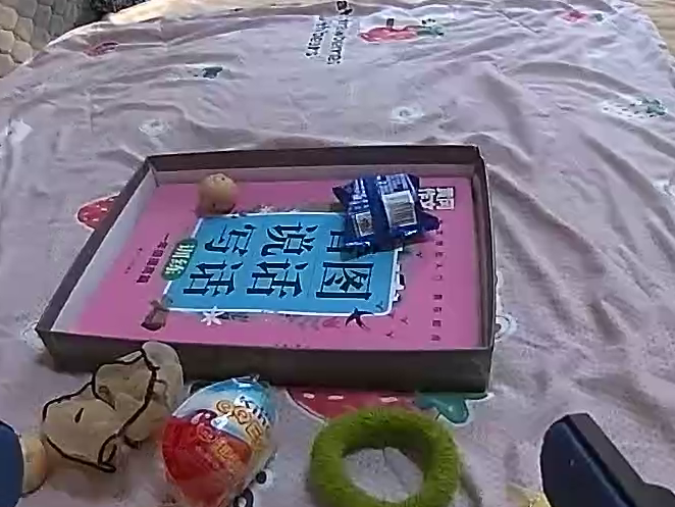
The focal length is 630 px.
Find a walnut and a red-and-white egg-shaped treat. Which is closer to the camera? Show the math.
Walnut: pixel (219, 193), depth ≈ 52.8 cm
Red-and-white egg-shaped treat: pixel (219, 446), depth ≈ 29.5 cm
Depths: 29.5 < 52.8
Answer: red-and-white egg-shaped treat
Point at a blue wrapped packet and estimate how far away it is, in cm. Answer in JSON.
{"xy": [382, 211], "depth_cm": 46.1}
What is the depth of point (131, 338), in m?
0.431
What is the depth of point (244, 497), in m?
0.316
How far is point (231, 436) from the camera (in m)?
0.298
